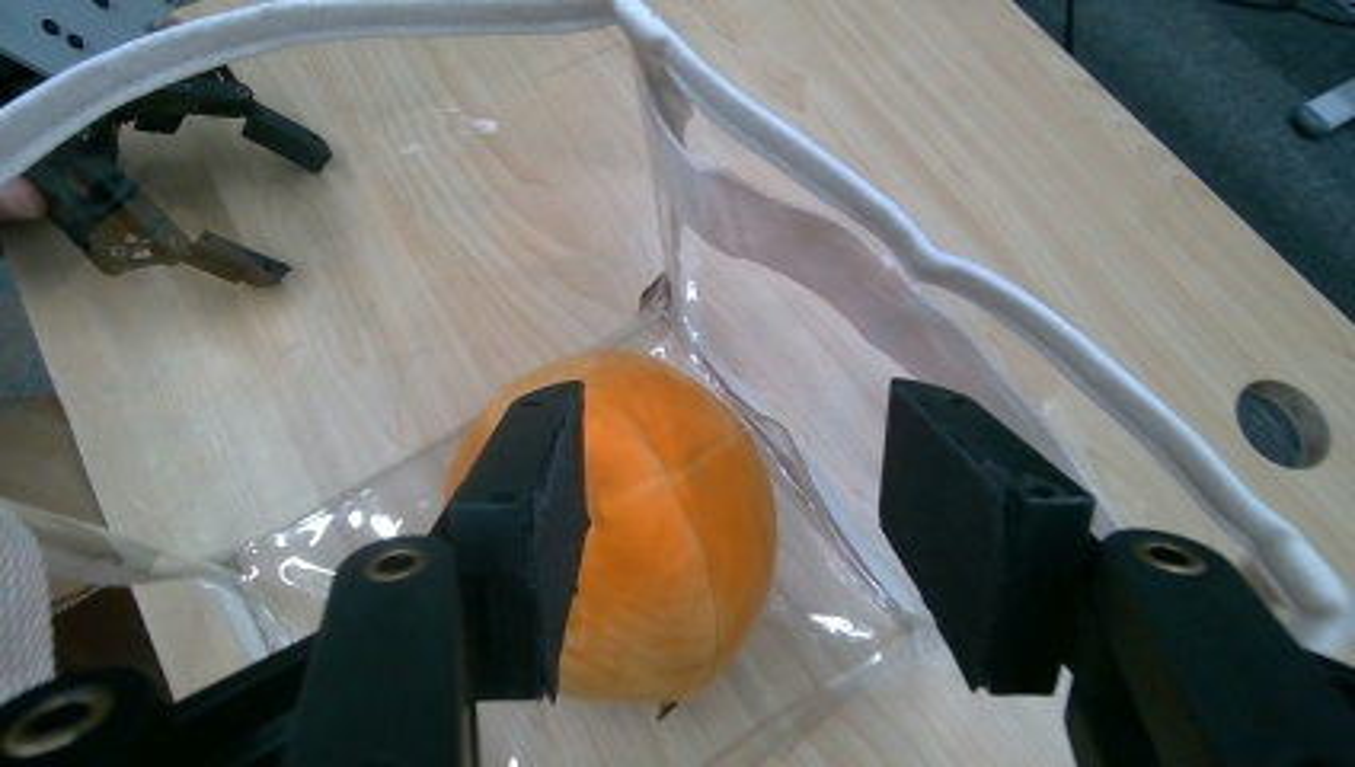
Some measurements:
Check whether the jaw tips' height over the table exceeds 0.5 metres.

nope

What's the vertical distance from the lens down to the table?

The camera is at 0.325 metres.

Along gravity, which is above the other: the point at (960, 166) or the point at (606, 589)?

It's the point at (606, 589).

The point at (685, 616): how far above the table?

It's 0.116 metres up.

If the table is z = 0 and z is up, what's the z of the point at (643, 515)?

It's 0.132 metres up.

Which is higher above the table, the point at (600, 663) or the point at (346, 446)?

The point at (600, 663) is higher.

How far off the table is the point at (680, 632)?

It's 0.112 metres up.

